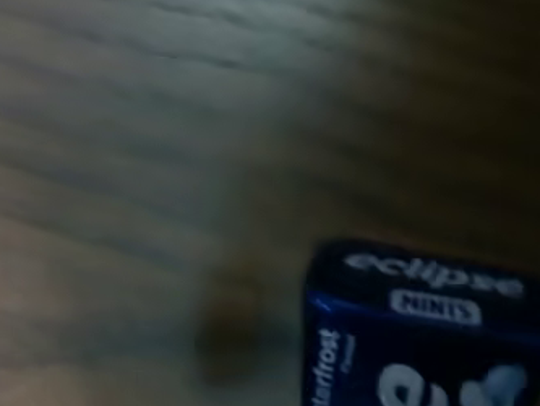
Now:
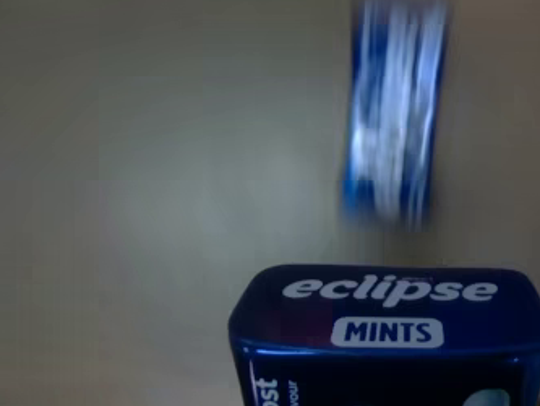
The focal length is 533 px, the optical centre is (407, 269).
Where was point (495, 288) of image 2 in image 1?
on the gripper
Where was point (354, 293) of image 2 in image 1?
on the gripper
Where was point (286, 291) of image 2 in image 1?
on the gripper
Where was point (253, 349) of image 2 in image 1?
on the gripper
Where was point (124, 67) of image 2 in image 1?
out of view
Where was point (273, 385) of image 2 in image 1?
on the gripper
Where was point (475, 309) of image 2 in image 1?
on the gripper
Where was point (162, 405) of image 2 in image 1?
out of view
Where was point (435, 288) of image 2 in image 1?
on the gripper
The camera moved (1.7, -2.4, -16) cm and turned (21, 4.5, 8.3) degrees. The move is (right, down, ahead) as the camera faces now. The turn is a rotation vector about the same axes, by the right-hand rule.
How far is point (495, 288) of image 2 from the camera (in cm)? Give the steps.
In image 1: it moves with the camera, so can't triangulate
Estimated depth ~ 6.9 cm
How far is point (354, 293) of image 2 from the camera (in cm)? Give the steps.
In image 1: it moves with the camera, so can't triangulate
Estimated depth ~ 6.8 cm
